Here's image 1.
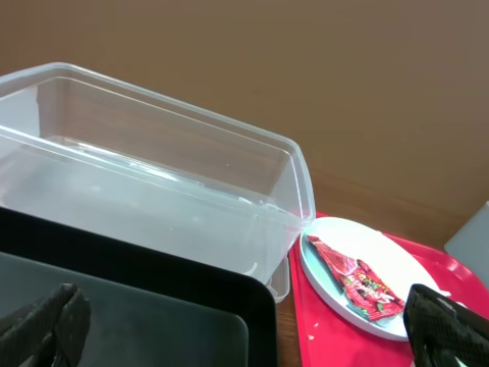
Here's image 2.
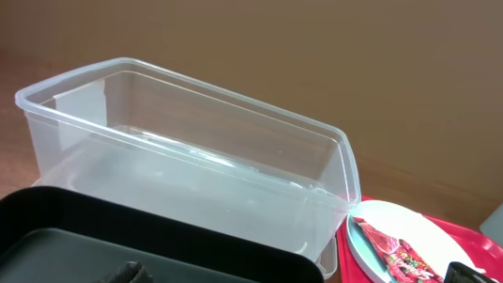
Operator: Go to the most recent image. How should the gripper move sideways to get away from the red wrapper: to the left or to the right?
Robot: left
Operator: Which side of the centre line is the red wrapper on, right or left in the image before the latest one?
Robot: right
